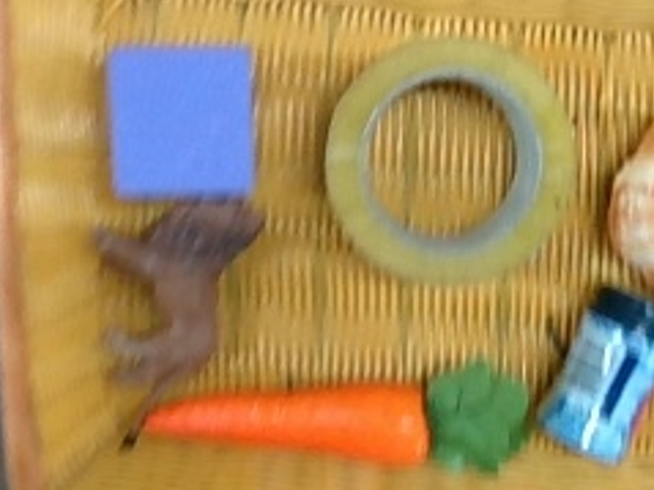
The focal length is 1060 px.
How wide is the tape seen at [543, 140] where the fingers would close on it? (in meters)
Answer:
0.113 m
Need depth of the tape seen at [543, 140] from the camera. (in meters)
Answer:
0.482 m
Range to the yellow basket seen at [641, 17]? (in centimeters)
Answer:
49.1 cm
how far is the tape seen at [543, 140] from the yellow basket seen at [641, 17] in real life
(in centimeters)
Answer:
7.7 cm
